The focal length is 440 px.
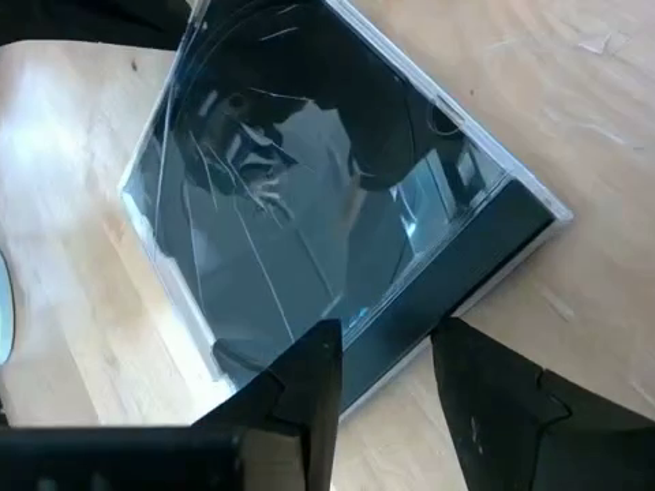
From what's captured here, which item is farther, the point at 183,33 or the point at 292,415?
the point at 183,33

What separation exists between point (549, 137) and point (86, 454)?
11.3 centimetres

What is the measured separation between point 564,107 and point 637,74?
1.6cm

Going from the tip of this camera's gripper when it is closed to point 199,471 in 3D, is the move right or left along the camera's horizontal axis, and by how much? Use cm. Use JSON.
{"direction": "left", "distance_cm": 2.4}

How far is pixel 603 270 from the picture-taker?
10.0 centimetres

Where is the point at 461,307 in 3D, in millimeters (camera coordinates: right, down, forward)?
(34, 16, 111)

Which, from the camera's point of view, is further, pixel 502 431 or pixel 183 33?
pixel 183 33

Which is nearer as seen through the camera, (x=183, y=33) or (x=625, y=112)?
(x=625, y=112)

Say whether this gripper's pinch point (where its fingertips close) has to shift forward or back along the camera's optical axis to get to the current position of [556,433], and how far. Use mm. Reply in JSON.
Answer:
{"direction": "back", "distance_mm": 54}

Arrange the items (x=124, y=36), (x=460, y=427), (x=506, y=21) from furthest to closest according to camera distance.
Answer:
(x=124, y=36) > (x=506, y=21) > (x=460, y=427)

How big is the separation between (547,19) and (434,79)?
3.2 cm

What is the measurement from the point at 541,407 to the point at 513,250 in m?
0.047

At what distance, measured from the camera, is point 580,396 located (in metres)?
0.064

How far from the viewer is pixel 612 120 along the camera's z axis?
99mm

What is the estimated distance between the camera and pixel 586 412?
5.9 cm

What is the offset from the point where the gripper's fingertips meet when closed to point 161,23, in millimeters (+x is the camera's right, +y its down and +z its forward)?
(-72, -98, 47)

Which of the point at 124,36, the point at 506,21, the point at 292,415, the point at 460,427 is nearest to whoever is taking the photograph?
the point at 292,415

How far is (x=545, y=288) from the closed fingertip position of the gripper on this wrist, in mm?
42

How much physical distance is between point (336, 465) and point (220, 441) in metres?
0.135

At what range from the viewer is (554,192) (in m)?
0.108

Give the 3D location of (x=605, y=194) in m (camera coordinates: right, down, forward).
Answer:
(0.065, -0.012, 0.100)

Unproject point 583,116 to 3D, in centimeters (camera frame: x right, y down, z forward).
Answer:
(6.1, -3.1, 10.3)

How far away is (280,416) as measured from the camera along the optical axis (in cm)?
6.0

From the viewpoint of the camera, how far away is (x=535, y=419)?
0.194 ft

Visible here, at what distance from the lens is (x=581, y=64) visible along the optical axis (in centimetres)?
10.3

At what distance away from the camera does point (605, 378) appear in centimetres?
10.0
